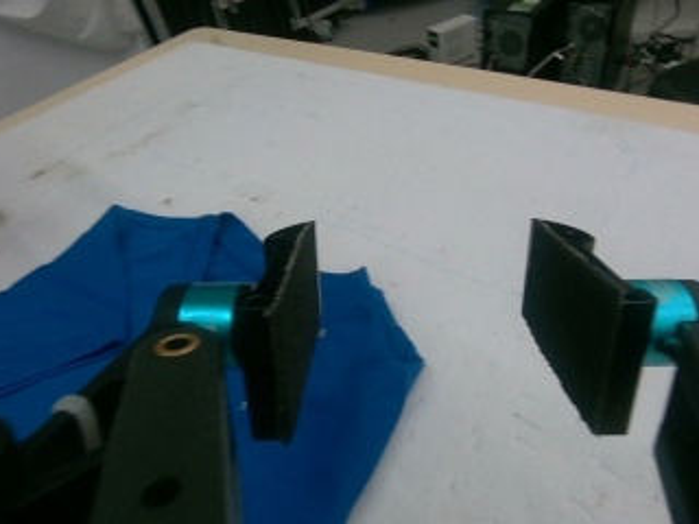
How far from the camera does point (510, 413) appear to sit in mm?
209

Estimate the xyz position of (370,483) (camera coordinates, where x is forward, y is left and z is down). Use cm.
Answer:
(20.0, -0.9, 9.4)

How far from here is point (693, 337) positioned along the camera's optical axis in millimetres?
66

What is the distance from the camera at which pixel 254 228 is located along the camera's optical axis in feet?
1.112

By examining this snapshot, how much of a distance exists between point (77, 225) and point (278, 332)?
366 millimetres

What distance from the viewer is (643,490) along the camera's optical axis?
17.8 cm

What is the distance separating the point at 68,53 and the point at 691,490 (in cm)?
205.1

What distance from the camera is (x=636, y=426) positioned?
0.638ft

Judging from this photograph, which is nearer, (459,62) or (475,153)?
(475,153)

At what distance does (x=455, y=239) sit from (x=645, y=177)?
135 mm

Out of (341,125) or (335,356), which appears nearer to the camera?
(335,356)

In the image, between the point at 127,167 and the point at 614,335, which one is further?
the point at 127,167

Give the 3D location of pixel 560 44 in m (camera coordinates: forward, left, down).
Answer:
(1.509, -0.691, -0.712)

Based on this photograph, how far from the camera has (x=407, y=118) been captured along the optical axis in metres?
0.409

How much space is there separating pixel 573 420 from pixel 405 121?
0.286 meters

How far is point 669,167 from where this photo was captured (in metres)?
0.304

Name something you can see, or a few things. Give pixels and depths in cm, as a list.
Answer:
- shirt [53, 317]: 30.2 cm

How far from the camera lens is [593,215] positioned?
28.6 cm
